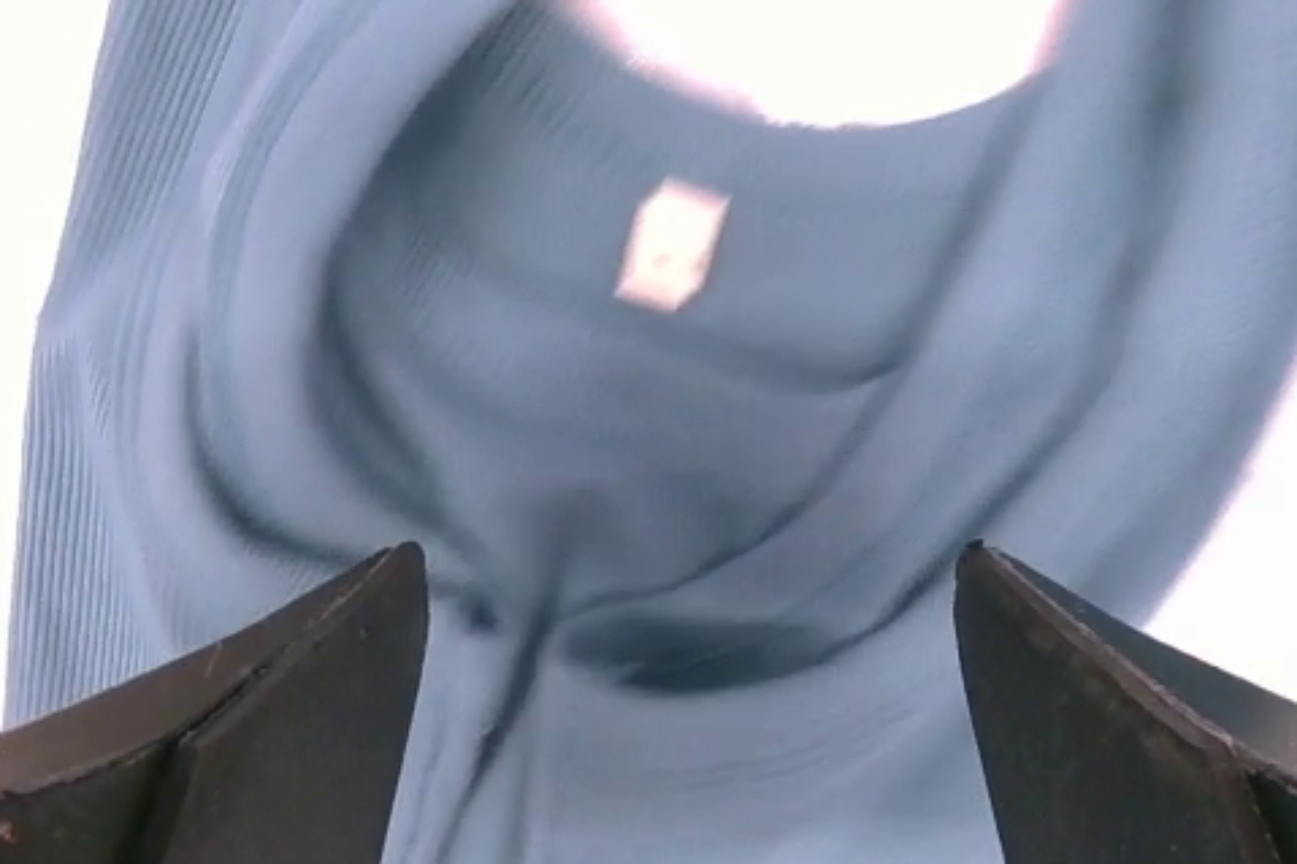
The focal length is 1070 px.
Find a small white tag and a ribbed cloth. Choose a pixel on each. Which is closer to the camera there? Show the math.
Small white tag: pixel (672, 236), depth: about 17.8 cm
Ribbed cloth: pixel (691, 846), depth: about 20.9 cm
Compare the depths: 17.8 < 20.9
Closer: small white tag
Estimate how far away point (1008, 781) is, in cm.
12.4
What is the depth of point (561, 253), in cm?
17.8
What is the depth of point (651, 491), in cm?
18.9
